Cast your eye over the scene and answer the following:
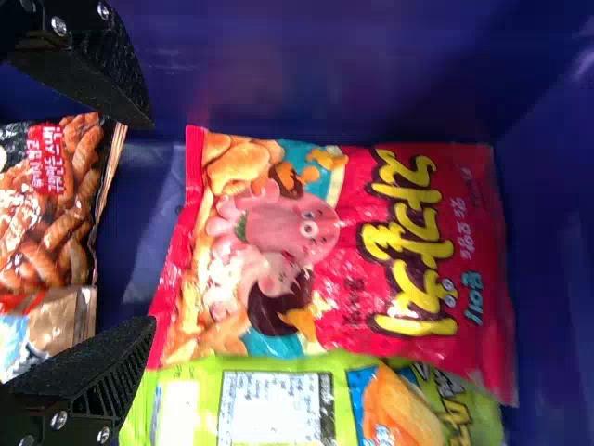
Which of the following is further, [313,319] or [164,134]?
[164,134]

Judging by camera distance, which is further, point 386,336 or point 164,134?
point 164,134

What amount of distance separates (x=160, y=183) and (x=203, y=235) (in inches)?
3.35

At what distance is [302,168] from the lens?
0.245 m

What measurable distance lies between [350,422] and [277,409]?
0.043 m

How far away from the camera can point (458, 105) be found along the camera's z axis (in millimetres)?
246

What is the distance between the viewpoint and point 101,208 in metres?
0.267

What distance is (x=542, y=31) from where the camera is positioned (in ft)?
0.619

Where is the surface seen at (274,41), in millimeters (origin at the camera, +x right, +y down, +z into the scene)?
(-15, -99, 201)

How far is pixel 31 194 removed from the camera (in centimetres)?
24.4

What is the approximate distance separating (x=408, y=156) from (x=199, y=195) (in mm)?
148

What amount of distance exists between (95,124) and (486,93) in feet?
0.893

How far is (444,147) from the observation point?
27.3cm

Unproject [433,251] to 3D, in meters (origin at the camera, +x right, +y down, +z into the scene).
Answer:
(0.079, 0.018, 0.217)

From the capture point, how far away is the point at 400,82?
0.746 ft

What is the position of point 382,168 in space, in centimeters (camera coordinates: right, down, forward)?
(5.4, -3.5, 24.2)

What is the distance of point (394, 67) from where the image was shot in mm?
216

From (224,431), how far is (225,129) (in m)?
0.204

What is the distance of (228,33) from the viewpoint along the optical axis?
0.198m

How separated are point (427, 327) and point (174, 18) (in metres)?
0.213
